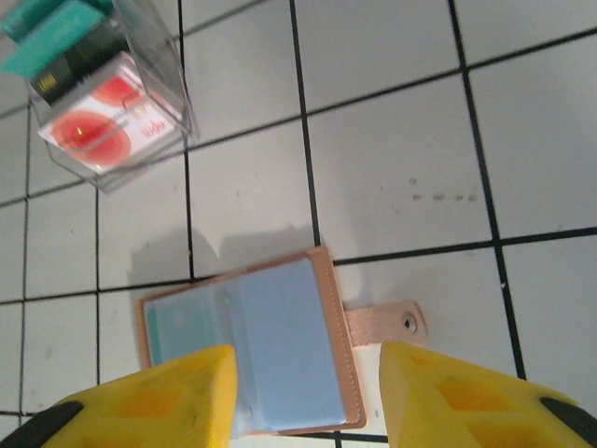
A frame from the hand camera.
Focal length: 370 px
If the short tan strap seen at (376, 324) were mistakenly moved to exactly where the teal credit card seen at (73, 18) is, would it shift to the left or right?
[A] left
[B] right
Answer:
A
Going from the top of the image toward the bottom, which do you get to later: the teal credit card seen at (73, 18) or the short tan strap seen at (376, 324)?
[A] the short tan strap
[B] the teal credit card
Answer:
A
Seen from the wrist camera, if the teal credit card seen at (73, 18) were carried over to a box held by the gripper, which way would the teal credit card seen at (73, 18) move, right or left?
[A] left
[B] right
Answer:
B
